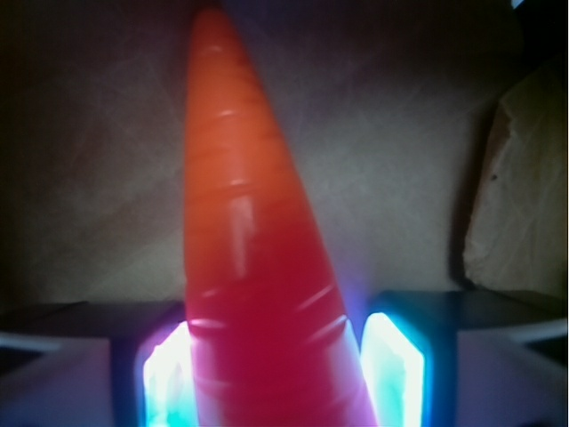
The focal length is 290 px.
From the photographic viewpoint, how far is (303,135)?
0.211ft

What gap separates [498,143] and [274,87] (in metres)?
0.054

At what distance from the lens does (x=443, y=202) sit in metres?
0.067

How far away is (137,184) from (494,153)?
8.2 cm

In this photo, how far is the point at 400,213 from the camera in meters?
0.066

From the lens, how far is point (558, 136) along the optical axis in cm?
6.6

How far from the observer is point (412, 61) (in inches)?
2.55

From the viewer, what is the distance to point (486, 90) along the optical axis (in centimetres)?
6.6

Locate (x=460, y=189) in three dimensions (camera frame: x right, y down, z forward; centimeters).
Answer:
(4.5, -0.7, 6.7)

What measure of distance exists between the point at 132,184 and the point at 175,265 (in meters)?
0.021

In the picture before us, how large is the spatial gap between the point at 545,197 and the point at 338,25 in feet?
0.211

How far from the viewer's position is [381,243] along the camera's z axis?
66mm

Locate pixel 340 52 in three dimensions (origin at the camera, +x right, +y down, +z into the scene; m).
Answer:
(0.015, -0.037, 0.063)

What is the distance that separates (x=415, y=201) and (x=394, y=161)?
10 millimetres

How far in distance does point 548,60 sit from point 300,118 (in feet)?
0.216

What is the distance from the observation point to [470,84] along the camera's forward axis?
6.6cm

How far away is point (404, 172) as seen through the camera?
0.066 meters

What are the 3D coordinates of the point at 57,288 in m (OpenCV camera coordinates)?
(-0.049, 0.016, 0.065)
